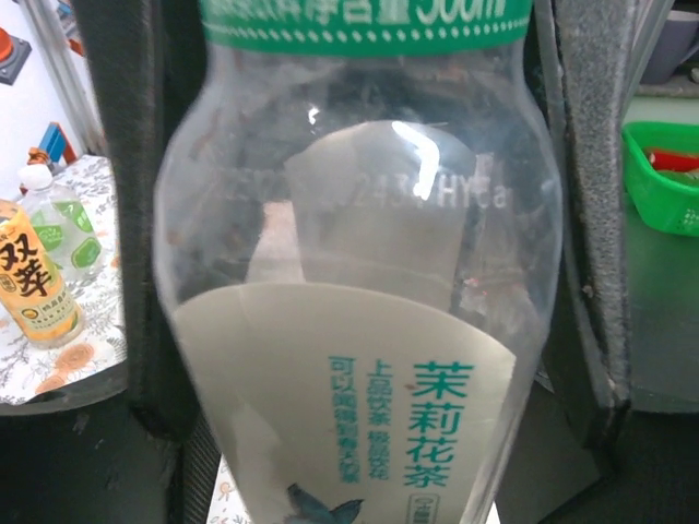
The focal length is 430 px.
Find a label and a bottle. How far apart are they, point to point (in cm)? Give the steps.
Label: at (353, 401), depth ≈ 6.5 cm
Bottle: at (61, 223), depth ≈ 53.9 cm
Gap across the image ≈ 36.9 cm
Depth gap = 53.9 - 6.5 = 47.4 cm
Distance = √(gap across the image² + depth gap²) = √(36.9² + 47.4²) = 60.1 cm
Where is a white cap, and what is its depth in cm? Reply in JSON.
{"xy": [37, 177], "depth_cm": 51.1}
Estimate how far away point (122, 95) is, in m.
0.069
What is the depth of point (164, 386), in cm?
6.9
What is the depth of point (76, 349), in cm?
50.7
